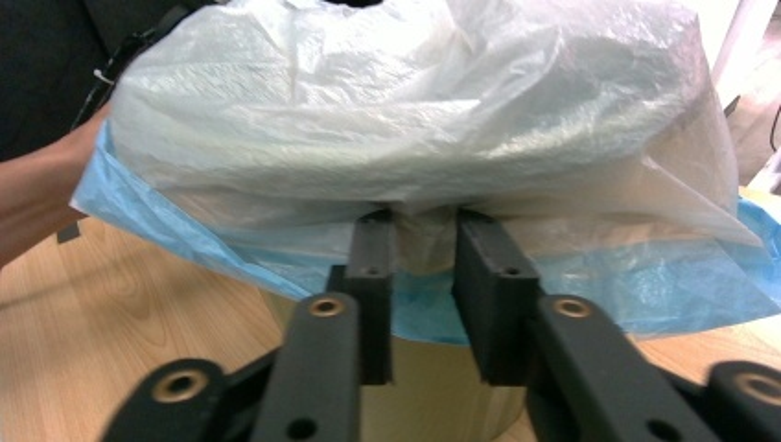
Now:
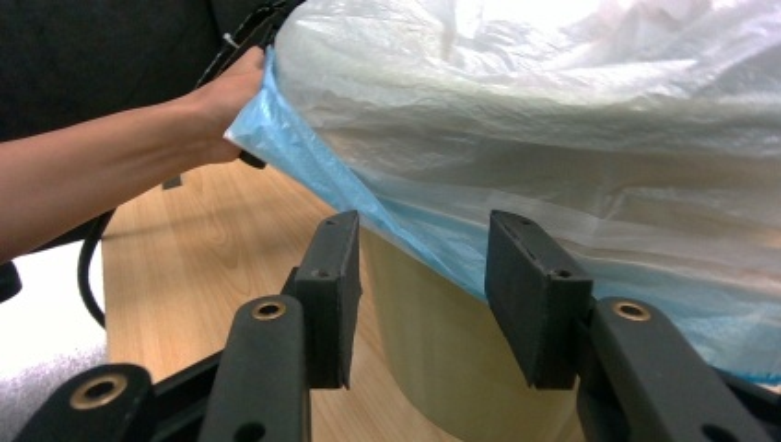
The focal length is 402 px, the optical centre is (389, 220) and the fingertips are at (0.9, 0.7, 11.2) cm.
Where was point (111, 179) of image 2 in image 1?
out of view
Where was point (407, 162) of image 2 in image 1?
[242, 215]
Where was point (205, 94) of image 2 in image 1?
[76, 141]
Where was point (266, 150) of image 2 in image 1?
[108, 212]
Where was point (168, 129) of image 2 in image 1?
[37, 184]
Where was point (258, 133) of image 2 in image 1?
[98, 197]
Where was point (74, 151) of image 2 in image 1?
out of view
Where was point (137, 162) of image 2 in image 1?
[6, 223]
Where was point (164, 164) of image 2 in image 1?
[43, 220]
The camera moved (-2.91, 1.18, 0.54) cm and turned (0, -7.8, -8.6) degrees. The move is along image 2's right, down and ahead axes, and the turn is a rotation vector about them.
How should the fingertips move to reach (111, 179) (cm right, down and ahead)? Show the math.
Match in image 1: out of view, so can't triangulate
Depth ≈ 27.1 cm
Right of the camera ≈ -18.9 cm
Down from the camera ≈ -2.8 cm
From the fingertips = (right, down, depth) - fingertips = (-18.9, -2.8, 27.1) - (0.9, 0.7, 11.2) = (-19.8, -3.5, 15.9) cm
Between the fingers? no
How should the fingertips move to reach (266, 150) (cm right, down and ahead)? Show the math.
Match in image 1: (108, 212)
Lens distortion: small
With the camera's turn undone = (108, 212) rotated by (0, 7.8, 8.6) degrees = (187, 178)
Shift in x = 187 - 266 = -79 px
Pixels from centre = 187 - 389 = -202 px
Depth = (focal length * move right - pixels from centre * move ahead) / shift = (402 * (-2.91) - (-202) * 0.54) / (-79) = (-1169.82 - (-109.08)) / (-79) = -1060.74 / (-79) = 13.4 cm
Right of the camera = (x - centre x) * depth / focal length = (266 - 389) * 13.4 / 402 = -4.1 cm
Down from the camera = (y - centre y) * depth / focal length = (150 - 220) * 13.4 / 402 = -2.3 cm
From the fingertips = (right, down, depth) - fingertips = (-4.1, -2.3, 13.4) - (0.9, 0.7, 11.2) = (-5.0, -3.0, 2.2) cm
Between the fingers? no
